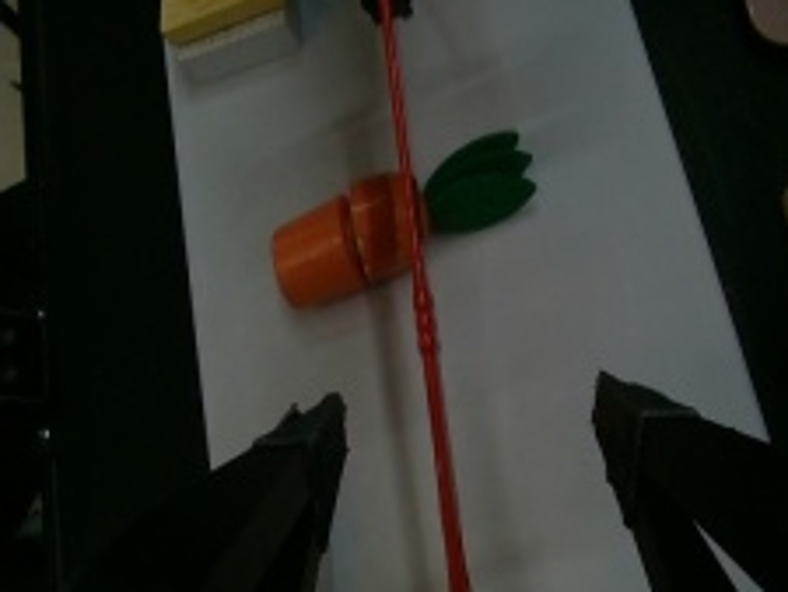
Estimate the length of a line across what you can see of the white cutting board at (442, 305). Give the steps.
Real span ≈ 26.4 cm
Endpoints: (206, 377), (699, 228)
Span in pixels = √((699 − 206)² + (377 − 228)²) = 515 px
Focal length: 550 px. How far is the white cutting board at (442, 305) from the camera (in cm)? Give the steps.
Depth = focal length × real span ÷ span in pixels = 550 × 26.4 ÷ 515 = 28.2 cm
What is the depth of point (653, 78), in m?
0.29
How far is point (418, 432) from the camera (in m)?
0.27
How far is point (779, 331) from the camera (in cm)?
25.3
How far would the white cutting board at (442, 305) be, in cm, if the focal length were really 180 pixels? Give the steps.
Depth = focal length × real span ÷ span in pixels = 180 × 26.4 ÷ 515 = 9.2 cm
